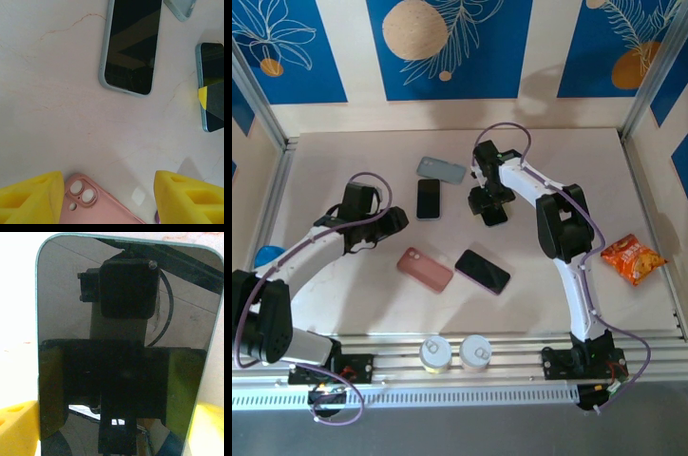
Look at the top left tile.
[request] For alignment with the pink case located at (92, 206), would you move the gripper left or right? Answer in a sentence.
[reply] Relative to the end effector, the pink case located at (92, 206) falls on the left.
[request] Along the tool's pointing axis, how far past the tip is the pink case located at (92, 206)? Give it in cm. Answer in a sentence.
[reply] The forward offset of the pink case located at (92, 206) from the gripper's fingertips along the approach axis is 6 cm.
